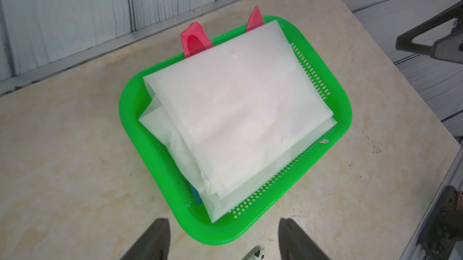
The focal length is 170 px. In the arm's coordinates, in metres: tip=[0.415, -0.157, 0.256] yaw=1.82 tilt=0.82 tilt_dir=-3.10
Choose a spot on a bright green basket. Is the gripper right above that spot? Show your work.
Bright green basket: at (127, 105)
Spot straight below the gripper: (191, 197)
Error right in the image ≈ -0.100 m
Error up in the image ≈ 0.118 m
Image right, in the arm's axes = (cos(yaw), sin(yaw)) = (cos(1.82), sin(1.82)) = (-0.247, 0.969)
Image up, in the arm's axes = (-sin(yaw), cos(yaw)) = (-0.969, -0.247)
Move = error right · image right + error up · image up = -0.100 · (-0.247, 0.969) + 0.118 · (-0.969, -0.247) = (-0.090, -0.126) m
Target = tip + move = (0.415, -0.157) + (-0.090, -0.126) = (0.325, -0.283) m
Distance to move = √((-0.090)² + (-0.126)²) = 0.155 m
Lined up (within 0.02 m)? 0.155 ≥ 0.02, so no
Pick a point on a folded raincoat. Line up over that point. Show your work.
Folded raincoat: at (233, 110)
Spot straight below the gripper: (191, 197)
Error right in the image ≈ 0.053 m
Error up in the image ≈ 0.116 m
Image right, in the arm's axes = (cos(yaw), sin(yaw)) = (cos(1.82), sin(1.82)) = (-0.247, 0.969)
Image up, in the arm's axes = (-sin(yaw), cos(yaw)) = (-0.969, -0.247)
Move = error right · image right + error up · image up = 0.053 · (-0.247, 0.969) + 0.116 · (-0.969, -0.247) = (-0.125, 0.023) m
Target = tip + move = (0.415, -0.157) + (-0.125, 0.023) = (0.290, -0.134) m
Distance to move = √((-0.125)² + 0.023²) = 0.127 m
Lined up before moving (within 0.02 m)? 0.127 ≥ 0.02, so no
